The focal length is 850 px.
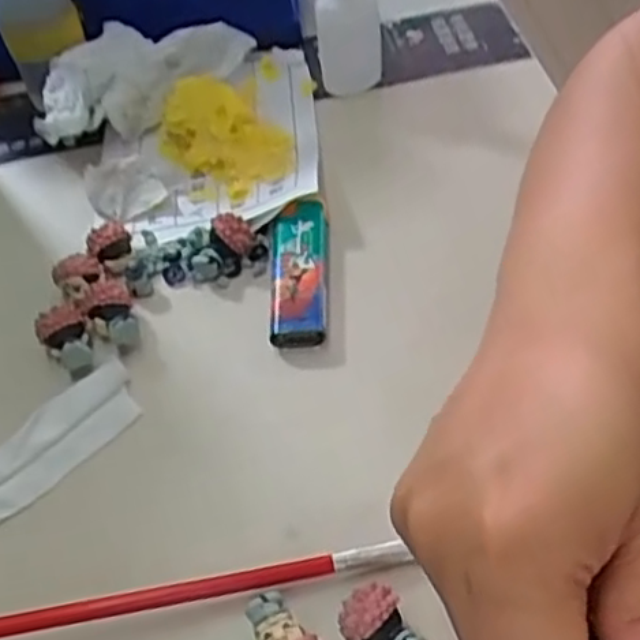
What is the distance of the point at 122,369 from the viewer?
33.8cm

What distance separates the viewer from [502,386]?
20.0 centimetres

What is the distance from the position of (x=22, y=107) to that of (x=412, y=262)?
0.836 feet

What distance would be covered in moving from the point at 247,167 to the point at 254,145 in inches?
0.63

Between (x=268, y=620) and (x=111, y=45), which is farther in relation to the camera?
(x=111, y=45)

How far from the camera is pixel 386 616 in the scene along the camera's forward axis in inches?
9.97

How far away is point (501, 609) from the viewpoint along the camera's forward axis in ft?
0.53

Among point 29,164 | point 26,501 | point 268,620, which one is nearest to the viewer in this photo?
point 268,620

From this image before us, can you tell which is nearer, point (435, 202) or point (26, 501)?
point (26, 501)

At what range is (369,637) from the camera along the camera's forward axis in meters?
0.25

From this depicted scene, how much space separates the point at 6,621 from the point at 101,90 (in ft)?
0.85

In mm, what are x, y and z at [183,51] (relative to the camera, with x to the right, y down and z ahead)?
(-69, -137, 440)

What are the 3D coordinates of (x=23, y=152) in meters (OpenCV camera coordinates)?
(-0.153, -0.087, 0.448)

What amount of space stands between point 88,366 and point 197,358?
0.04 m

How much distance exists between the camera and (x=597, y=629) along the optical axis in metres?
0.17

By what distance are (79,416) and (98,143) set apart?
0.557 ft

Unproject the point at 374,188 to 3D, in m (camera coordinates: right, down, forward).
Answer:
(0.026, -0.061, 0.397)

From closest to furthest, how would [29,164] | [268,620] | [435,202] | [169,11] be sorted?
[268,620] → [435,202] → [29,164] → [169,11]

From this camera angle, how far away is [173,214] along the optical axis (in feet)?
1.30

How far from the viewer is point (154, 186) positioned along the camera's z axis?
402mm

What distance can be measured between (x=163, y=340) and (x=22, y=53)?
184 millimetres

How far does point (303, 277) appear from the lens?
35.3cm

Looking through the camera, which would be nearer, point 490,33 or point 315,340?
point 315,340
